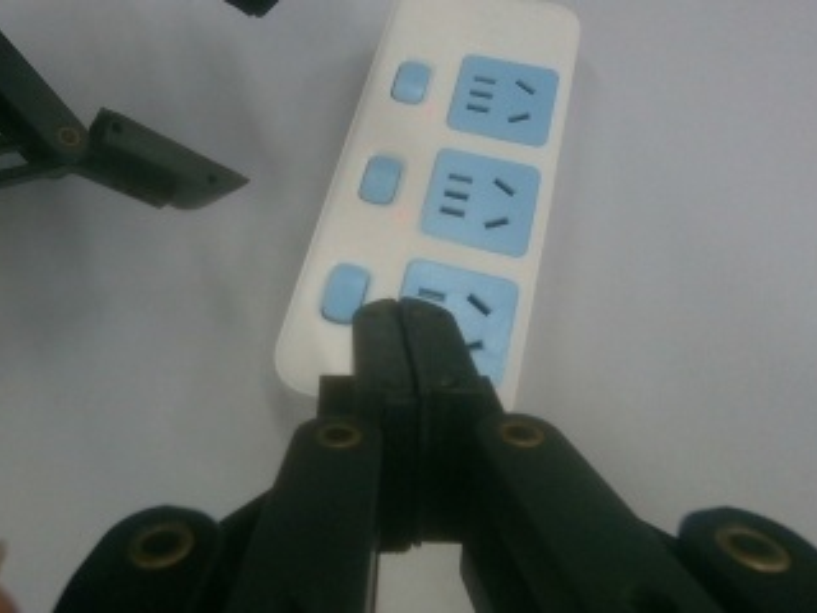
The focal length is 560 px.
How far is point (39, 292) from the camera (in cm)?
20.3
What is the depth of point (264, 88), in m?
0.232
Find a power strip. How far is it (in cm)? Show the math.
Location: (435, 218)
Endpoints: (333, 181), (546, 220)
Size in the image = √((546 − 333)² + (220 − 181)²) = 217 px
True size ≈ 7.0 cm
Distance from the camera = focal length × true size / size in the image = 560 × 7.0 / 217 = 18.1 cm
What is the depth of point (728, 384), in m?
0.183
